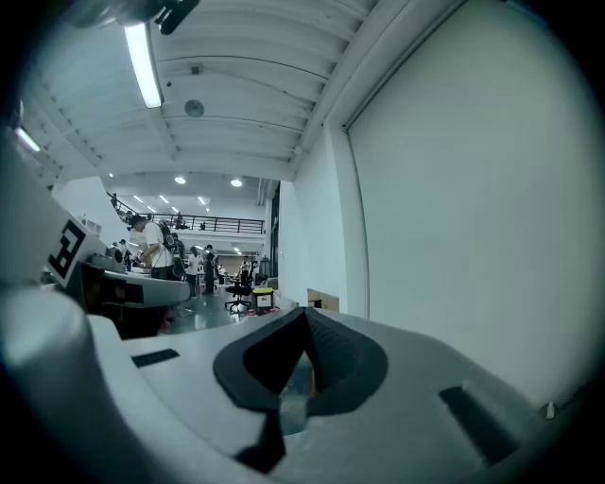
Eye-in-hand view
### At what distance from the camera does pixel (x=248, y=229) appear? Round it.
6.18 m

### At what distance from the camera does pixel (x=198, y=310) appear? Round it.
2.38 m

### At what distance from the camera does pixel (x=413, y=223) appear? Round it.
0.65 m

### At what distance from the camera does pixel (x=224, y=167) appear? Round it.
1.88 m

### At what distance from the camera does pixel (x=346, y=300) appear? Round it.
0.86 m

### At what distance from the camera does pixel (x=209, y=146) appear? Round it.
1.69 m

